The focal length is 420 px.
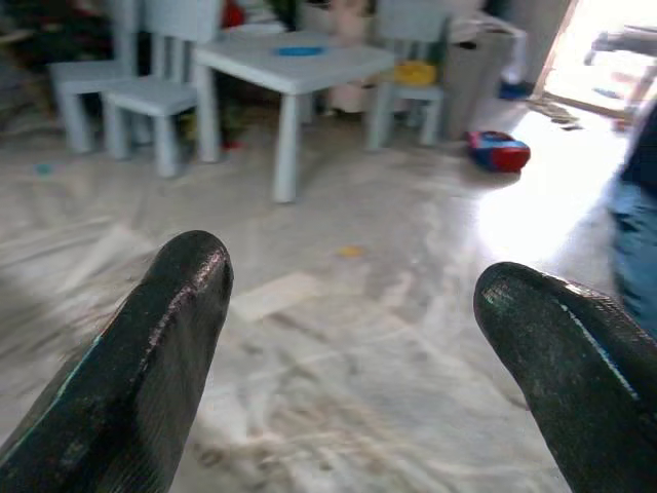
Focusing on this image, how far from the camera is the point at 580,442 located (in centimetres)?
6.9

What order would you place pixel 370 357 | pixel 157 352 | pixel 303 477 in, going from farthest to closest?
pixel 370 357 → pixel 303 477 → pixel 157 352

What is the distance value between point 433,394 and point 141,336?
104.6cm

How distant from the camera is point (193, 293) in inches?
3.06

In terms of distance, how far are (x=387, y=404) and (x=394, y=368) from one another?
0.105 metres

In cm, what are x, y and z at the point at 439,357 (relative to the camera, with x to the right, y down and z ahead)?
(27.8, 29.0, 110.6)

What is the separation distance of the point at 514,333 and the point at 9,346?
1190 millimetres

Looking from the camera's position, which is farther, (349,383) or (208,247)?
(349,383)

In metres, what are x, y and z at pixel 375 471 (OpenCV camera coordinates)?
(0.084, 0.461, 0.864)

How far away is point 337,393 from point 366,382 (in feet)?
0.269

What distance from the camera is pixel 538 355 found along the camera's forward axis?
8.1 cm

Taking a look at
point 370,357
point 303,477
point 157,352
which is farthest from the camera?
point 370,357

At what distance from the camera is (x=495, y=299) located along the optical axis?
96 mm

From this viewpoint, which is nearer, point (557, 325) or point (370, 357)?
point (557, 325)

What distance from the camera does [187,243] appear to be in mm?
92

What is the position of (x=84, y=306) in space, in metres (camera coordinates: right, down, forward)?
(-0.645, 0.152, 1.081)

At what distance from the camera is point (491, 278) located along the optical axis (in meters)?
0.097

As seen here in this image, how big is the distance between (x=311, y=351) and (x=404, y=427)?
28.5 centimetres

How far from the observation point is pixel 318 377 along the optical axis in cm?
100.9

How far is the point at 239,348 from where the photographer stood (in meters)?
1.042

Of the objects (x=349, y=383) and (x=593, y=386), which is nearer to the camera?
(x=593, y=386)

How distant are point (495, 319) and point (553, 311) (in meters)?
0.020

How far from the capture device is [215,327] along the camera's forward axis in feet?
0.317
